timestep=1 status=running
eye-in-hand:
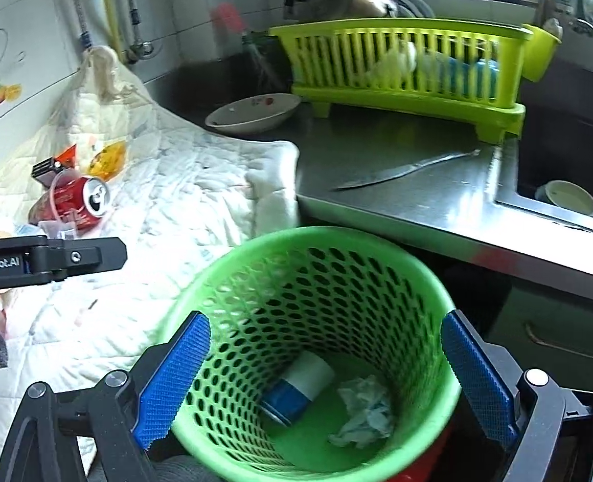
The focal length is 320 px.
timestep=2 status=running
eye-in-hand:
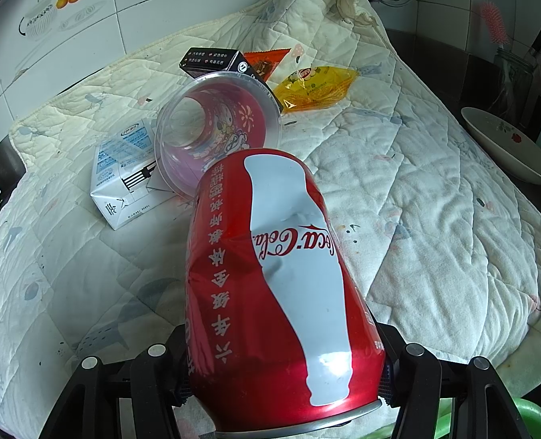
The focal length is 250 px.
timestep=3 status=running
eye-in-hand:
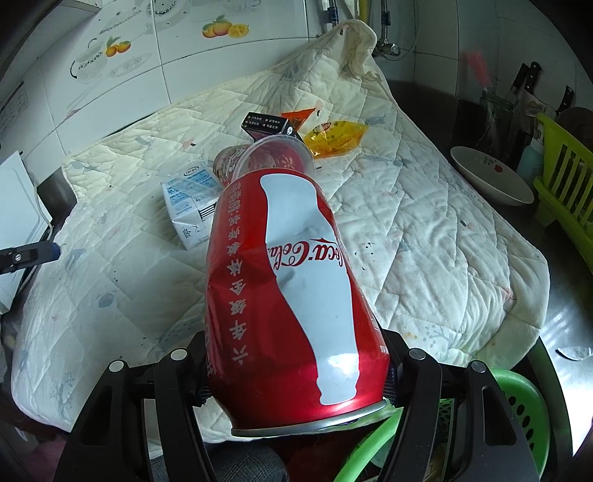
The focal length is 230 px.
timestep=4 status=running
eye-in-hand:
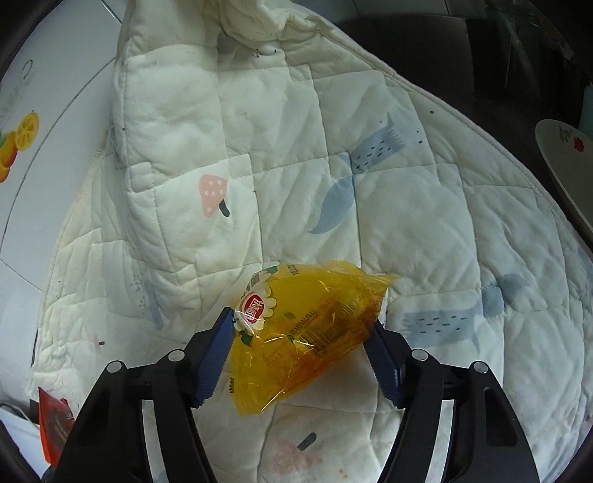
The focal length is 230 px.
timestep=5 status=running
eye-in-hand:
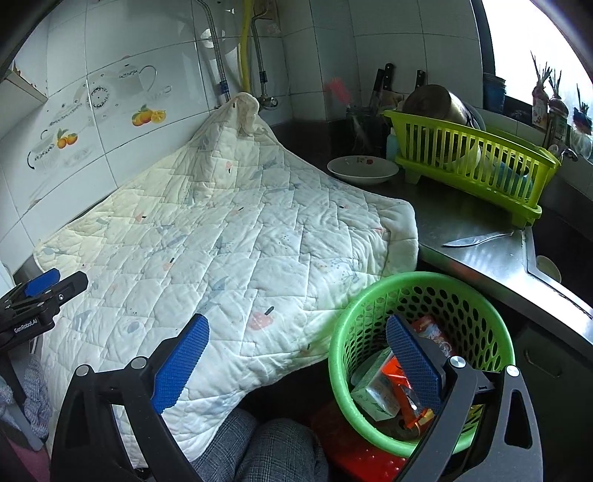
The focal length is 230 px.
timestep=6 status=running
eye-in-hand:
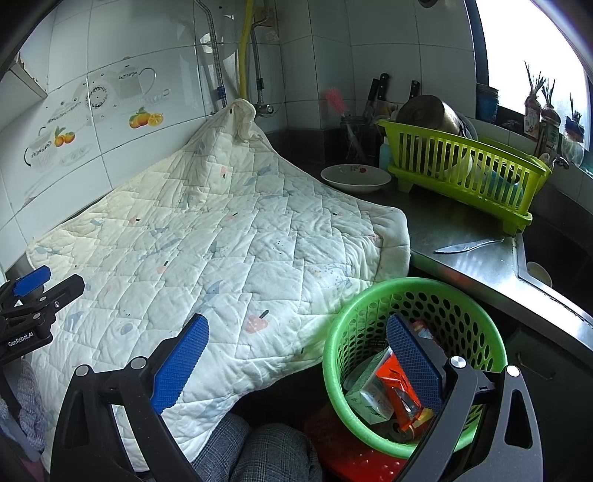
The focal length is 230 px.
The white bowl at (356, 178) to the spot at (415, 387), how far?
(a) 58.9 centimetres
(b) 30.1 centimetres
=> a
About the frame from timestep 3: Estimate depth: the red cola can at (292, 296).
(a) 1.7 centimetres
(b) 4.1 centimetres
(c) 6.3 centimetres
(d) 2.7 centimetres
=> c
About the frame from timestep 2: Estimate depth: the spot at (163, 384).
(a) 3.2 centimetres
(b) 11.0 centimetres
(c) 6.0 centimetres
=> c
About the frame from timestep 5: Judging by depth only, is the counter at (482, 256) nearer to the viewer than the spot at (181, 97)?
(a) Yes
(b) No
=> a
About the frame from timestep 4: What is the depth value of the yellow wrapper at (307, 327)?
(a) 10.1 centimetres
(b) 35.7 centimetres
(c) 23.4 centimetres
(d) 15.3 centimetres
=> a
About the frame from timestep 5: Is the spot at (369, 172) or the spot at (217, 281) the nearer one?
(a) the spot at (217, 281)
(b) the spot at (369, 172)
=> a
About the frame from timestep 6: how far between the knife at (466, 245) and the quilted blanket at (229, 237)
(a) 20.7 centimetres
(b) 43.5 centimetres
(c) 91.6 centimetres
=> b
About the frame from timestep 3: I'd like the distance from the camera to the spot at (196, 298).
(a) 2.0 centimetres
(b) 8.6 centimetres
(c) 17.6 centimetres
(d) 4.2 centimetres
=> c
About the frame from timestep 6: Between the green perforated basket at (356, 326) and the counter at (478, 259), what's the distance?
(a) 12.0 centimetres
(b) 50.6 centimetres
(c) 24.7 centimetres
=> c
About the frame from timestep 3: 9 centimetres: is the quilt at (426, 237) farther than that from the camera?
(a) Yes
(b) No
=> a
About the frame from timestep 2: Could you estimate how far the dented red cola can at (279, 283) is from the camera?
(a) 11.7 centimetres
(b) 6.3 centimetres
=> b
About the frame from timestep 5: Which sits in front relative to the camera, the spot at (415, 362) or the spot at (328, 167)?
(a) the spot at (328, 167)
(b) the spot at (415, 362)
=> b
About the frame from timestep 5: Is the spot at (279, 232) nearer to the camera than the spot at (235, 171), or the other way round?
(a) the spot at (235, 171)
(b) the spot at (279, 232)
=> b
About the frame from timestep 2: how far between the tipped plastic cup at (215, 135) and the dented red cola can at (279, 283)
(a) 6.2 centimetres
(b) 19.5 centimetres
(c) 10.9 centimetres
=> b
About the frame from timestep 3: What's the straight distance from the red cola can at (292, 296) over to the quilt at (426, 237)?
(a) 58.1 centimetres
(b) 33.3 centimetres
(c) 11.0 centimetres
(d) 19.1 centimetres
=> d
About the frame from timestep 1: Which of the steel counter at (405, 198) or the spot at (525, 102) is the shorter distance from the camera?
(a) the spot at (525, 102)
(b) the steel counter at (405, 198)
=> b
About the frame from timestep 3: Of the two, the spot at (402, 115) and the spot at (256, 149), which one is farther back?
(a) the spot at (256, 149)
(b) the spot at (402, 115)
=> b
